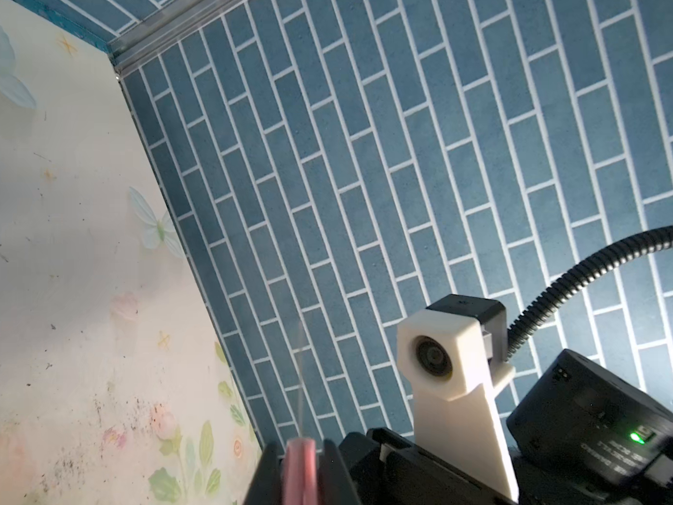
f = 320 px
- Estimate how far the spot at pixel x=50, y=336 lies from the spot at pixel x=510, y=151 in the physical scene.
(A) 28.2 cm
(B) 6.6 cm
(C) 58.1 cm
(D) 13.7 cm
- (C) 58.1 cm
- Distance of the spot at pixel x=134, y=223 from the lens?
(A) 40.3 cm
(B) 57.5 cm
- (A) 40.3 cm
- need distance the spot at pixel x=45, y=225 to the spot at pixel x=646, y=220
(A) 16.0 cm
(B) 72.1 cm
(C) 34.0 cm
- (B) 72.1 cm
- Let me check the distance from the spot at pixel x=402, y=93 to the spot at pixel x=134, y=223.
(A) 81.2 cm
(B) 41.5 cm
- (B) 41.5 cm
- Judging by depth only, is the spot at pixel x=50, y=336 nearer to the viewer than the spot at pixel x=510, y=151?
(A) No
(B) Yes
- (B) Yes
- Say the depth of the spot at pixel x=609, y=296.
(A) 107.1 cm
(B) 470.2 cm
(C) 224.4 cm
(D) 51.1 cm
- (D) 51.1 cm
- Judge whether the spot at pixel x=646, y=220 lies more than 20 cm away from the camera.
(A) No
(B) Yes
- (B) Yes
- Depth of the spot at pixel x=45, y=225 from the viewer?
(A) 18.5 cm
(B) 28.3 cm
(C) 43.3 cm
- (B) 28.3 cm
